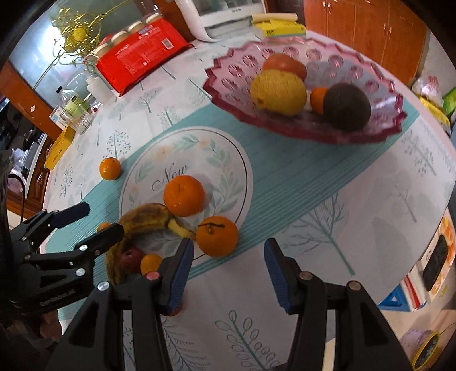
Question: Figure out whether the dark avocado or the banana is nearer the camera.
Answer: The dark avocado.

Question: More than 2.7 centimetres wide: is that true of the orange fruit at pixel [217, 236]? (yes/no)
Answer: Yes.

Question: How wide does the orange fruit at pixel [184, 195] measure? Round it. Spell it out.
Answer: Five centimetres.

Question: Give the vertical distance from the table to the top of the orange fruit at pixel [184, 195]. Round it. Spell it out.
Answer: Four centimetres.

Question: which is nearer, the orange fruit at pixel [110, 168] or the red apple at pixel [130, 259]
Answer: The red apple.

